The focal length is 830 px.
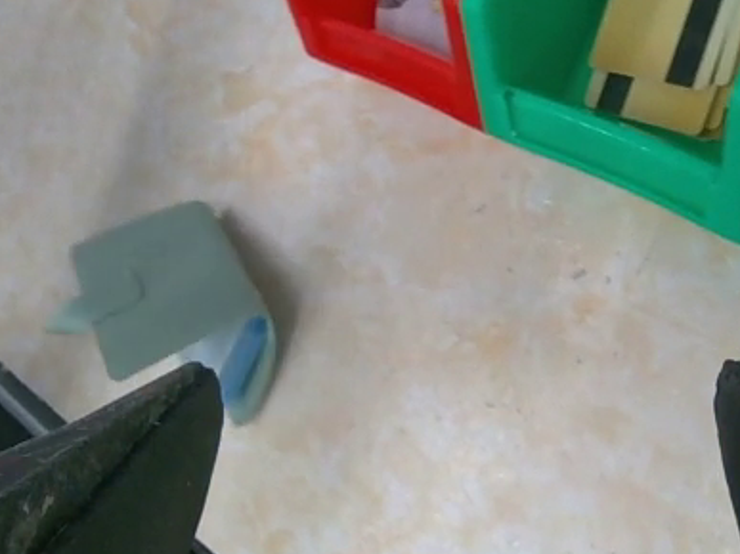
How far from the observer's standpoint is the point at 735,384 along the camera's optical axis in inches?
5.22

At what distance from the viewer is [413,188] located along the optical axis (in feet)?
1.332

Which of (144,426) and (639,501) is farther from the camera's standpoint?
(639,501)

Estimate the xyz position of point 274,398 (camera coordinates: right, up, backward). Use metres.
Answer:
(-0.049, -0.065, -0.454)

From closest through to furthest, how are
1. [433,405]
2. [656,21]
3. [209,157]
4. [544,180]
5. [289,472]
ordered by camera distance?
[656,21], [544,180], [433,405], [289,472], [209,157]

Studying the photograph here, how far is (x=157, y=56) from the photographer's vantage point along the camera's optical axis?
0.553m

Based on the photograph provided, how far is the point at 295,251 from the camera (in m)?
0.455

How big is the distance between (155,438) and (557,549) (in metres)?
0.257

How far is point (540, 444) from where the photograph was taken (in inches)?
13.69

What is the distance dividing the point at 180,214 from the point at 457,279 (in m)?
0.170

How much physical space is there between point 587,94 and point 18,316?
461 mm

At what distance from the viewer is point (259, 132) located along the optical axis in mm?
483

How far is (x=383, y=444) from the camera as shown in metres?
0.403

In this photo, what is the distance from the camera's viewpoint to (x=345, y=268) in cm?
43.1

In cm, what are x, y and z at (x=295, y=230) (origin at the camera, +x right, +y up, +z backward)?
(-3.8, 2.5, -45.7)

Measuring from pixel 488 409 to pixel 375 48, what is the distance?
0.555ft

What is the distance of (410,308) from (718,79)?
0.177 meters

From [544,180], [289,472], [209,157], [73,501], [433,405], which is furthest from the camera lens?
[209,157]

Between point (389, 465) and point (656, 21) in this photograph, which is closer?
point (656, 21)

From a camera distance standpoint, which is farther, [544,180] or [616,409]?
[544,180]

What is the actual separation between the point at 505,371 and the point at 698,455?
3.63 inches

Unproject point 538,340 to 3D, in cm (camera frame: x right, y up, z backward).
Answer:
(7.3, -2.8, -35.3)

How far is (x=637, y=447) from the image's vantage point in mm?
319
